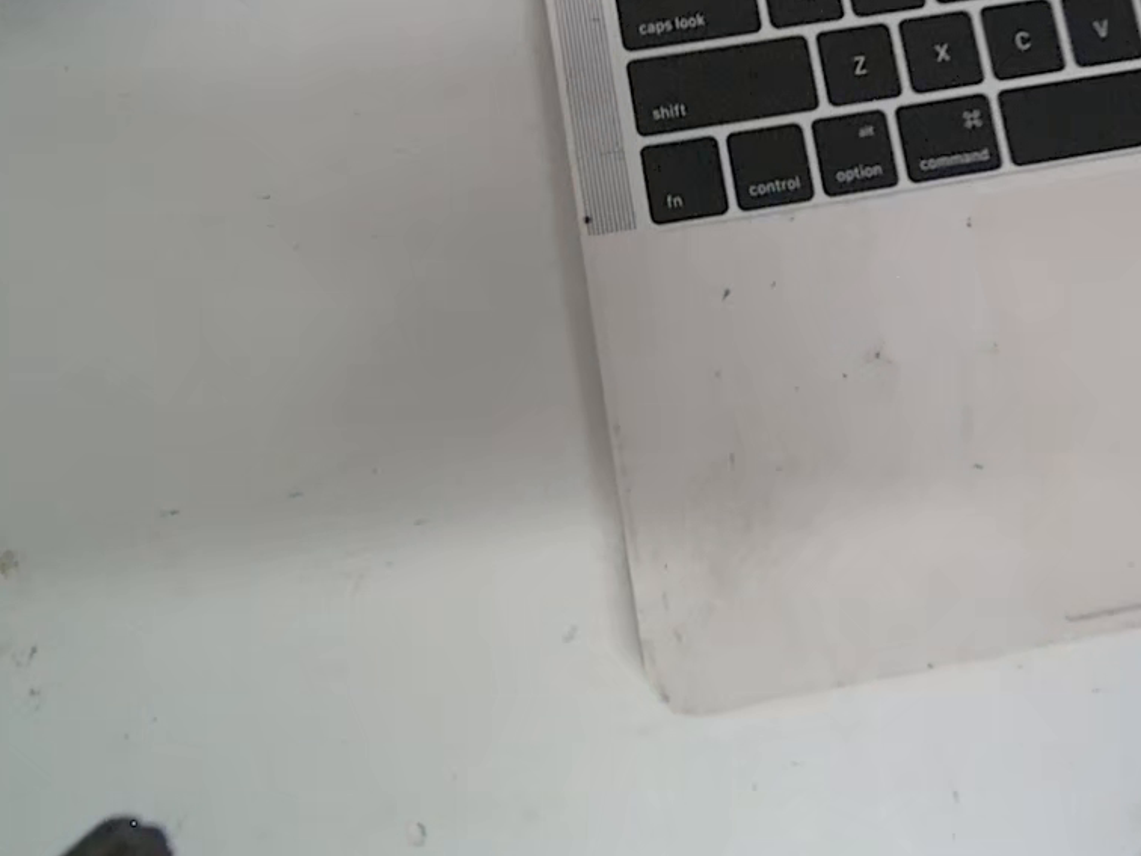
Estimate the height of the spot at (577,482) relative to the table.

0.0 cm

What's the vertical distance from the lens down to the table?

21.8 cm

